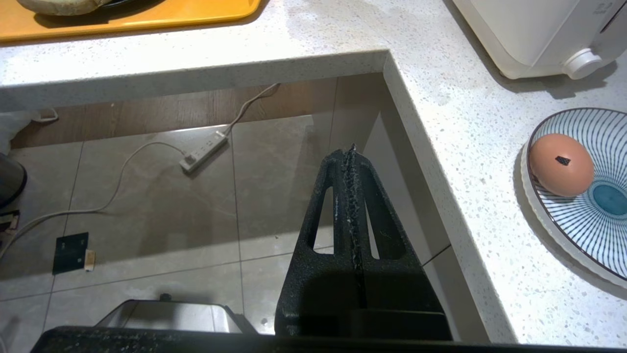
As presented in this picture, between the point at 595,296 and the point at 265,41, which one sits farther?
the point at 265,41

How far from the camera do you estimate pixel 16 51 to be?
0.351 metres

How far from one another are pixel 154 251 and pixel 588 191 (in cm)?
118.0

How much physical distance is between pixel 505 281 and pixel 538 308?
0.028 meters

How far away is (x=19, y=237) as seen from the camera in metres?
1.124

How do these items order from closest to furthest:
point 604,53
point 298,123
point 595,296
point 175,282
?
point 595,296 → point 604,53 → point 175,282 → point 298,123

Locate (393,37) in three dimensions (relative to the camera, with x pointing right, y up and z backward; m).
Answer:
(0.096, 0.171, -0.385)

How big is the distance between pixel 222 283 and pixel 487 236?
3.132 ft

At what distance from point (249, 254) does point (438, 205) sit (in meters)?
0.891

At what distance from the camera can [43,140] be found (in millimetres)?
1342

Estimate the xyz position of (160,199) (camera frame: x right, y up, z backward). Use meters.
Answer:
(-0.590, -0.088, -1.203)

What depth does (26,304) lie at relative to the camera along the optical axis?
1016 mm

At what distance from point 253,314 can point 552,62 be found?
38.61 inches

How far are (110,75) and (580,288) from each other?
48.4 centimetres

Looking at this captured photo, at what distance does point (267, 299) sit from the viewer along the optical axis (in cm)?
102.2

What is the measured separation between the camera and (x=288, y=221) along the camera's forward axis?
3.799ft

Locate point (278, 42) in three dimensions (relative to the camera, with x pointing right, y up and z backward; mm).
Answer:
(-44, 159, -374)

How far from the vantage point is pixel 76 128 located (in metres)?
1.376

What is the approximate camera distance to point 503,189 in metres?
0.287

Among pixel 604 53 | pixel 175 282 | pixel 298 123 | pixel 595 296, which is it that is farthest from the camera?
pixel 298 123

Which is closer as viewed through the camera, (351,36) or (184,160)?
(351,36)

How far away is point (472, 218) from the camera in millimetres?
273

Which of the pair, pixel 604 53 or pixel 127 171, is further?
pixel 127 171
